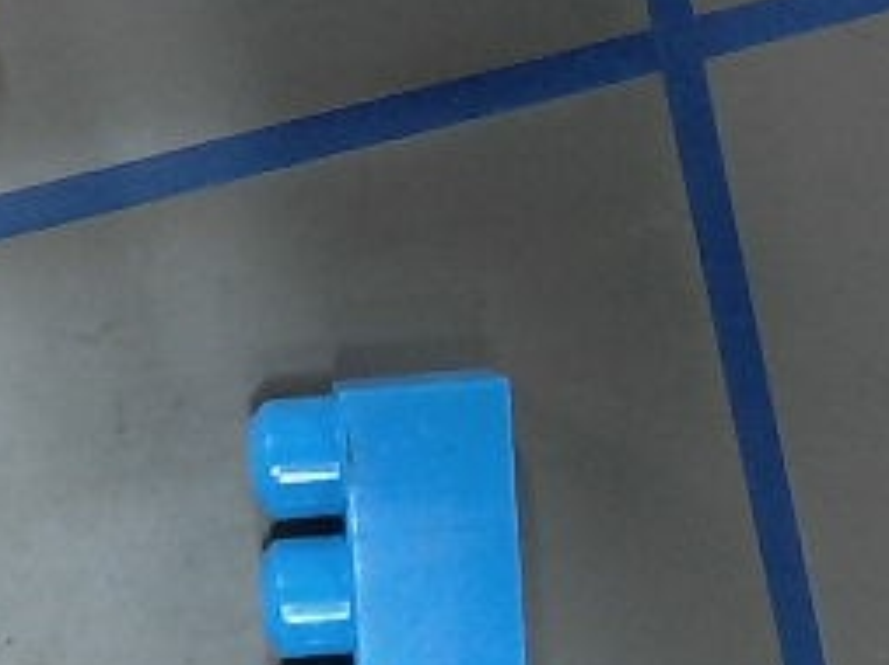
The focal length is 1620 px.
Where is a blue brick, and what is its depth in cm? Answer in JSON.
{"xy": [411, 593], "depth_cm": 35.6}
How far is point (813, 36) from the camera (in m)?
0.37
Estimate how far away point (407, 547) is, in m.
0.35
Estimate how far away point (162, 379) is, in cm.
37.8
